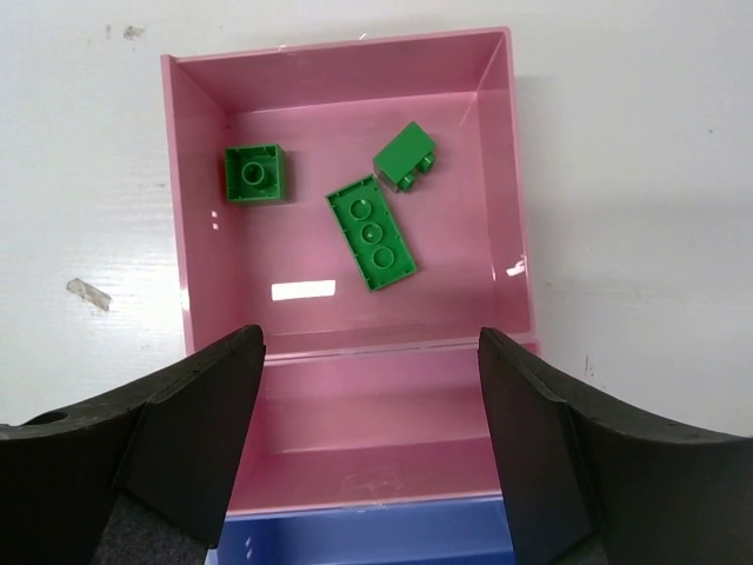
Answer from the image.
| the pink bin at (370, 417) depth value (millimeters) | 289 |
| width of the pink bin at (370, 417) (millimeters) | 165 |
